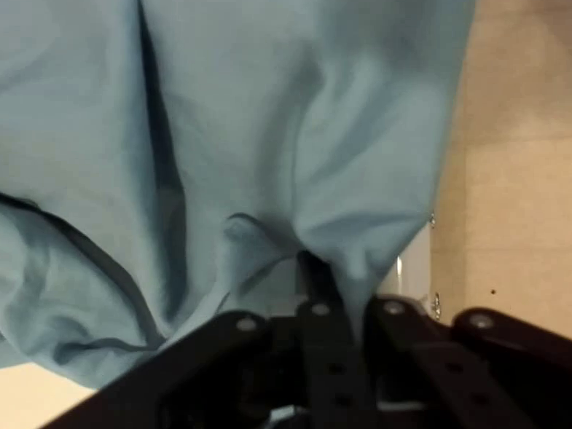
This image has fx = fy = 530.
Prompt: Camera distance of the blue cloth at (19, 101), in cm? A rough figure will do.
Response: 17 centimetres

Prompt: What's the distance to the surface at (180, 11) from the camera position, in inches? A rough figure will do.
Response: 6 inches

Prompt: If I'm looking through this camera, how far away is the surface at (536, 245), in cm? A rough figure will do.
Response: 112 centimetres

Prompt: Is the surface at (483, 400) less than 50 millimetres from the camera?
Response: No

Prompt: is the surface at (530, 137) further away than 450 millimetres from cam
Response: Yes

